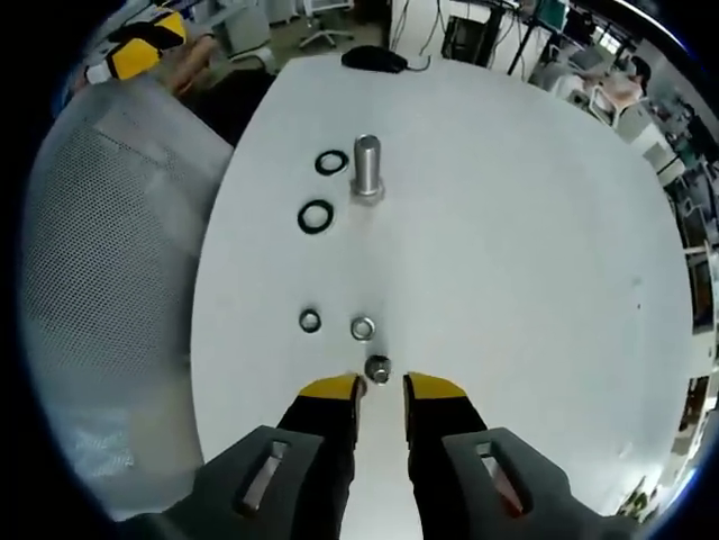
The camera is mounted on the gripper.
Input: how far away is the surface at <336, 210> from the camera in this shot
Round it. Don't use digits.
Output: twenty-one centimetres
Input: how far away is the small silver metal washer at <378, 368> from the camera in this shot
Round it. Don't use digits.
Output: seventeen centimetres
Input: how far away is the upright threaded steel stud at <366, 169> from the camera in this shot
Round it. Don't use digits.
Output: seventeen centimetres
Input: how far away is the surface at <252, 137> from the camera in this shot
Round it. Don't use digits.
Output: twenty-four centimetres
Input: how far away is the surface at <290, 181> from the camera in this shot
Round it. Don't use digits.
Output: twenty-two centimetres
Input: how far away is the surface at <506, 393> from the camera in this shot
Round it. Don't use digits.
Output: seventeen centimetres
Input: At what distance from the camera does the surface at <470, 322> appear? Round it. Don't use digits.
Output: nineteen centimetres
